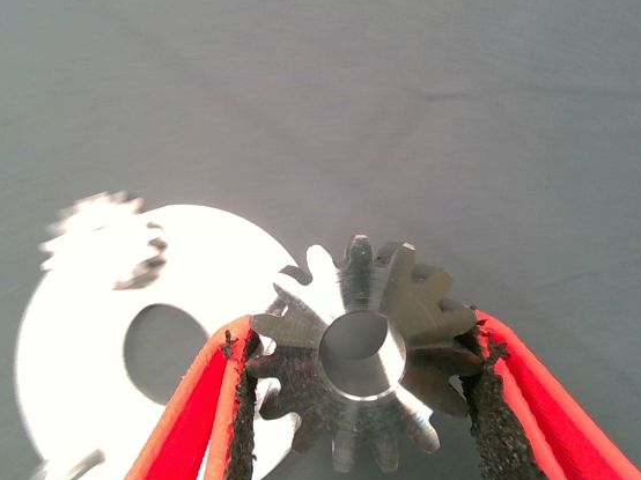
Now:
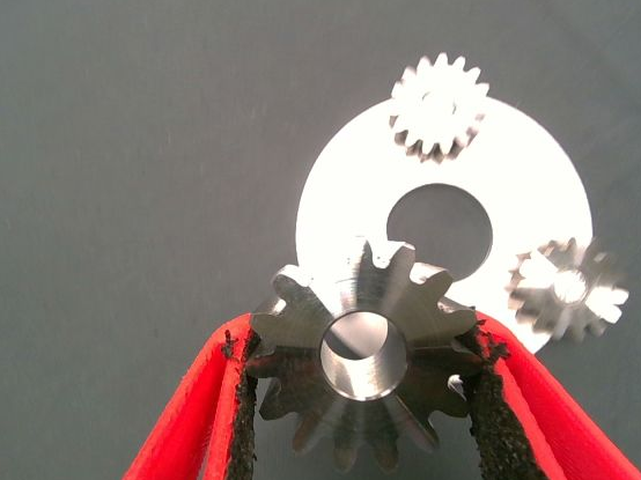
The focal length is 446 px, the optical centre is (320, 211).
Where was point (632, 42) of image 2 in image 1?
[313, 94]
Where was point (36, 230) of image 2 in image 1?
out of view
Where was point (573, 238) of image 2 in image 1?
hidden
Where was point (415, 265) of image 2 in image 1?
on the gripper
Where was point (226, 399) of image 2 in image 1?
on the gripper
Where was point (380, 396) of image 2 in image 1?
moved
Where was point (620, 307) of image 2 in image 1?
hidden
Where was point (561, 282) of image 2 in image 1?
hidden
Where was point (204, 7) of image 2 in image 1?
out of view
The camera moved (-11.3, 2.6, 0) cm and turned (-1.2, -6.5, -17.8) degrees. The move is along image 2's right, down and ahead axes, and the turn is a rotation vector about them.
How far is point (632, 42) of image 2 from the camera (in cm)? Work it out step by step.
Same point in image 1: (313, 94)
Lens distortion: small
Corrected for the turn = (313, 94) rotated by (1.2, 6.5, 17.8) degrees = (401, 94)
Parallax in x = 401 - 632 = -231 px
Pixels from centre = 401 - 320 = 81 px
Depth = (focal length * move right - pixels from centre * move ahead) / parallax = (446 * (-11.3) - 81 * 0) / (-231) = (-5039.8 - 0) / (-231) = -5039.8 / (-231) = 21.8 cm
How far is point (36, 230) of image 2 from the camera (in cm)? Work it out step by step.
Same point in image 1: out of view, so can't triangulate
Depth ≈ 23.8 cm
